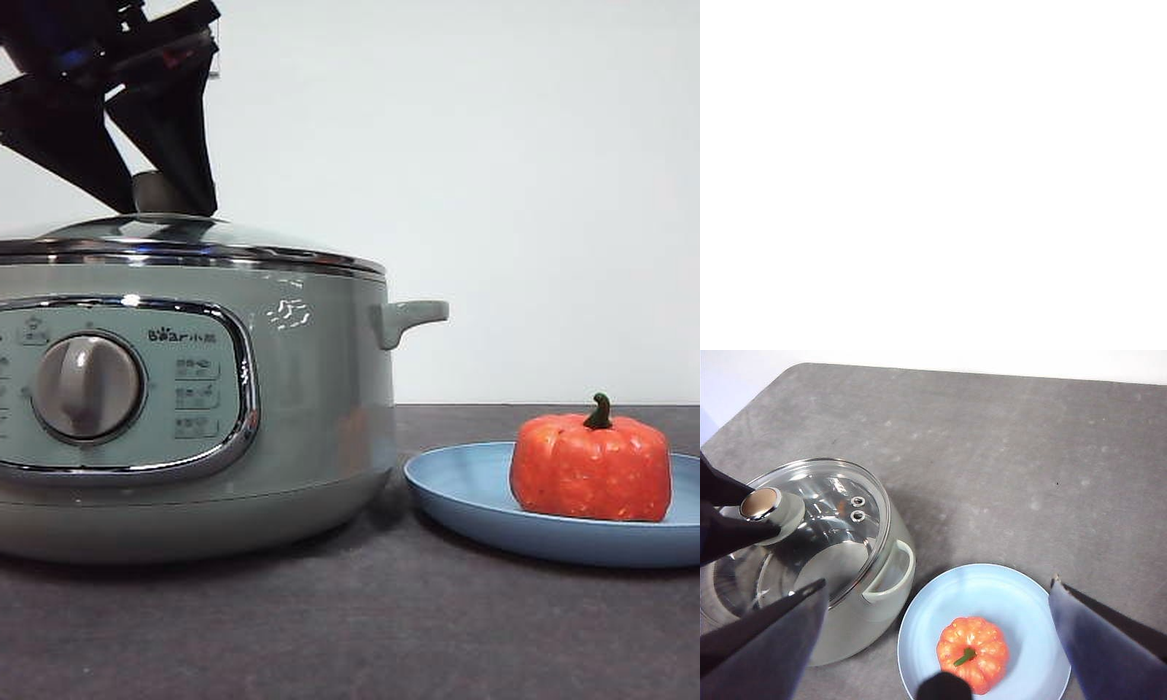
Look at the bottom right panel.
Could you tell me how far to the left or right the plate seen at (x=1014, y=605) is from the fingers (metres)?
0.096 metres right, more or less.

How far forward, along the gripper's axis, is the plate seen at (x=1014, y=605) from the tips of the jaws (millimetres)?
239 millimetres in the pointing direction.

